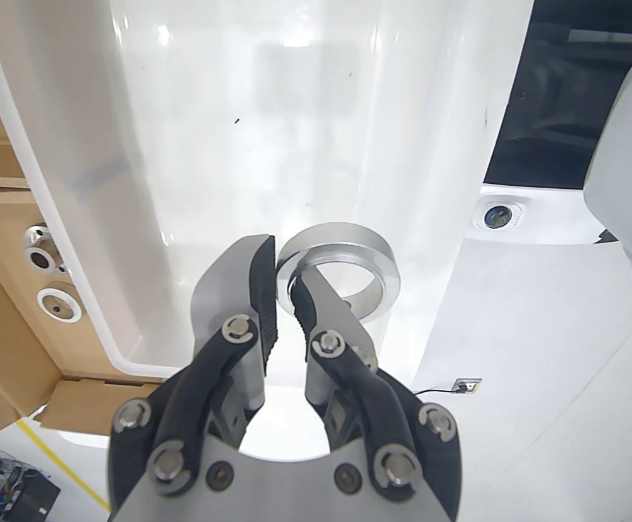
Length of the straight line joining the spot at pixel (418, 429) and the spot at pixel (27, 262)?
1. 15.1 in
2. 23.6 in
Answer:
1
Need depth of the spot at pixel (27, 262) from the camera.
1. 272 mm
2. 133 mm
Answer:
1
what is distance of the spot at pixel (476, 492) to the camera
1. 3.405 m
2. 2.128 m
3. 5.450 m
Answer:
2
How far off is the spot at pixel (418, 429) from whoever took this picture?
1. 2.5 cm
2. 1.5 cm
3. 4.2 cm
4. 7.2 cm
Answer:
4
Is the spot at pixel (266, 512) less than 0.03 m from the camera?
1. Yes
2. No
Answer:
2
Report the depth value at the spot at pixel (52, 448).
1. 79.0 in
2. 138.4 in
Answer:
1
